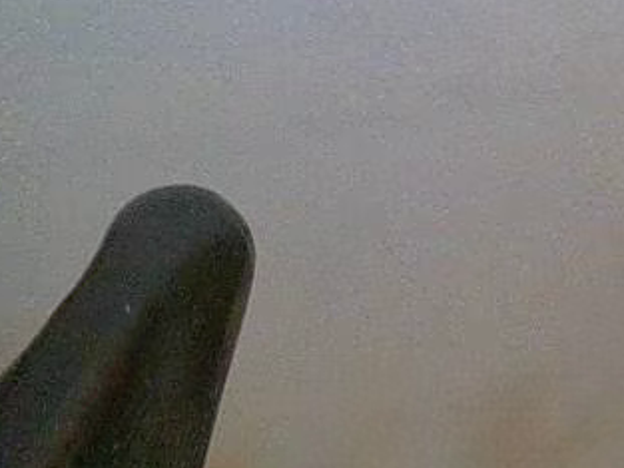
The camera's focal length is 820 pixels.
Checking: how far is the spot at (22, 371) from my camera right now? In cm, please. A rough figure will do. 7
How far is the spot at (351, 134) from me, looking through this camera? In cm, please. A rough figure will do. 43
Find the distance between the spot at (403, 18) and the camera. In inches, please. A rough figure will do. 16
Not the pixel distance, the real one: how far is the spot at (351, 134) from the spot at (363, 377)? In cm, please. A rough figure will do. 17
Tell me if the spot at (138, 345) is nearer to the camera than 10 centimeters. Yes.
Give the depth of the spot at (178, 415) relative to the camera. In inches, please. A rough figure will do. 3
